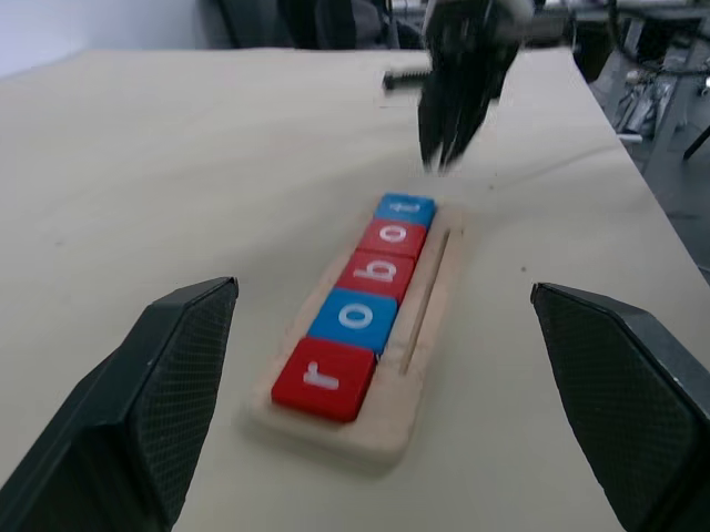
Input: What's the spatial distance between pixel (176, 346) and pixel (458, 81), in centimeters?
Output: 22.0 cm.
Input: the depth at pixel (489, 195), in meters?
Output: 0.283 m.
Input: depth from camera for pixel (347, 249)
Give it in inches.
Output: 9.5 in.
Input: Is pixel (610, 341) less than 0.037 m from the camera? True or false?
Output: False.
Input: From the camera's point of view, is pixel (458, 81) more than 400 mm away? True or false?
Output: False.
